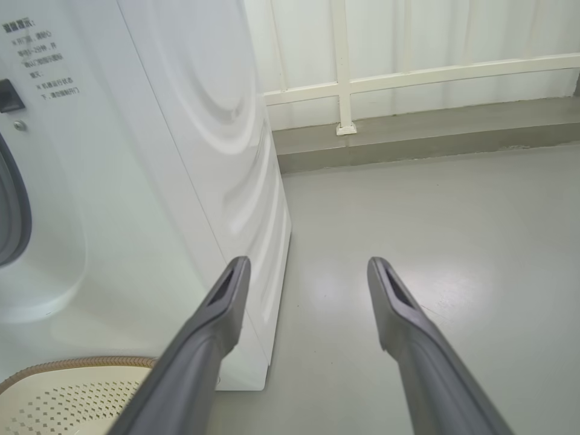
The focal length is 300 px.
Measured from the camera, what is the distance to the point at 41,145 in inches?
9.03

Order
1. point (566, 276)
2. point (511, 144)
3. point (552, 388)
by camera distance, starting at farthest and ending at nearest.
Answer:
point (511, 144)
point (566, 276)
point (552, 388)

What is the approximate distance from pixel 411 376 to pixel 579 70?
139.1 centimetres

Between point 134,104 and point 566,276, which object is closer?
point 134,104

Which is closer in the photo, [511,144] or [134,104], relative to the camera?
[134,104]

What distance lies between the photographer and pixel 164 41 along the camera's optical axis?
0.795 ft

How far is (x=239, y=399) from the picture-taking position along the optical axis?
447 millimetres

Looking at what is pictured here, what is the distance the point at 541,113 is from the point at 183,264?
113.7cm

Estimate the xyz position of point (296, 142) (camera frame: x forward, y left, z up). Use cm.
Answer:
(100.9, -1.9, 25.3)

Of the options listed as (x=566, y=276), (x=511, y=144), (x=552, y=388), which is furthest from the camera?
(x=511, y=144)

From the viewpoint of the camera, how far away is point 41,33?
0.17 m

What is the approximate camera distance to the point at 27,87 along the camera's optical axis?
18.5 centimetres

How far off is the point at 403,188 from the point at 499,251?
0.961 feet

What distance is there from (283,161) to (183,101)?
28.02 inches

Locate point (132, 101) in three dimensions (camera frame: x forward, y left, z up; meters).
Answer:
(0.203, 0.108, 0.079)

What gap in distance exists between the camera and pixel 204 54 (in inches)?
12.44

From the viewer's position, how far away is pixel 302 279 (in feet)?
2.04

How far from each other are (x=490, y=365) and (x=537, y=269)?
9.03 inches

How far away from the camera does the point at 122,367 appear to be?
388mm

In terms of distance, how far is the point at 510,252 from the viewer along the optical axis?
56.9 cm

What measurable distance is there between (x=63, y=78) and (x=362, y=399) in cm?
48.0

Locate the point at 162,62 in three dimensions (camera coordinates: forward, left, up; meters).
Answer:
(0.239, 0.103, 0.125)

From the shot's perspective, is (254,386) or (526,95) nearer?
(254,386)
